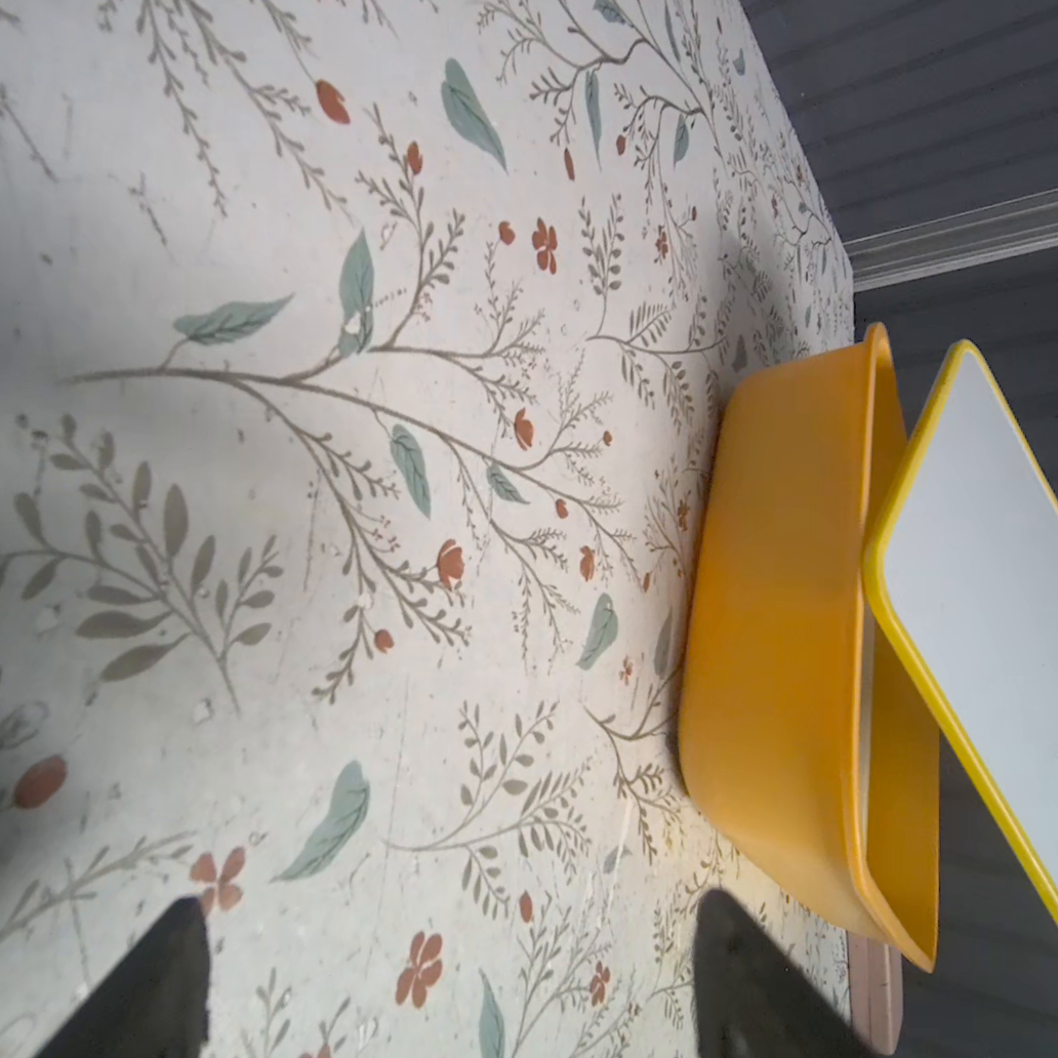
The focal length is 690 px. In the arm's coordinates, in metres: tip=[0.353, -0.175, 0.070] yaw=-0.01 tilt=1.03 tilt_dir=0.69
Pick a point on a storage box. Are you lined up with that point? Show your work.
Storage box: at (774, 613)
Going straight down, the gripper lands at: (224, 852)
Offset right in the picture ≈ 0.216 m
Offset up in the picture ≈ 0.043 m
Picture right, in the arm's axes = (cos(yaw), sin(yaw)) = (cos(-0.01), sin(-0.01)) = (1.000, -0.010)
Picture up, in the arm's axes = (-sin(yaw), cos(yaw)) = (0.010, 1.000)
Move = offset right * picture right + offset up * picture up = 0.216 * (1.000, -0.010) + 0.043 * (0.010, 1.000) = (0.216, 0.041) m
New position = tip + move = (0.353, -0.175) + (0.216, 0.041) = (0.569, -0.134) m
Distance to move = sqrt(0.216^2 + 0.041^2) = 0.220 m
Lined up (within 0.02 m)? 0.220 >= 0.02, so no
